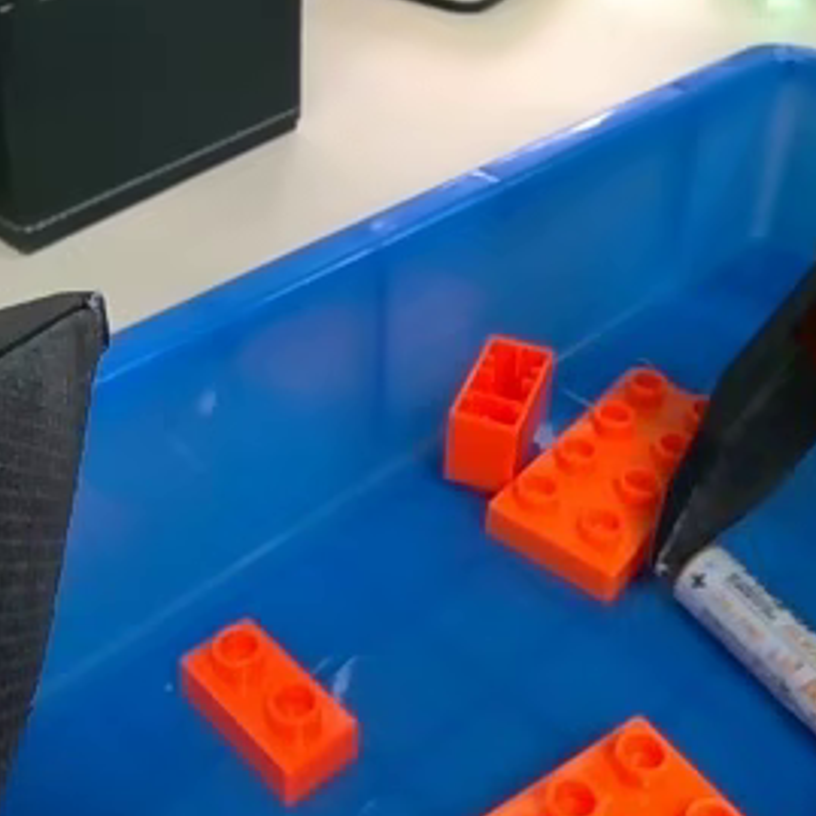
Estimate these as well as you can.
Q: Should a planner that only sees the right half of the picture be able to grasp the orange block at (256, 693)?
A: no
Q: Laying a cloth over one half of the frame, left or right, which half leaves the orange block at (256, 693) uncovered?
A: right
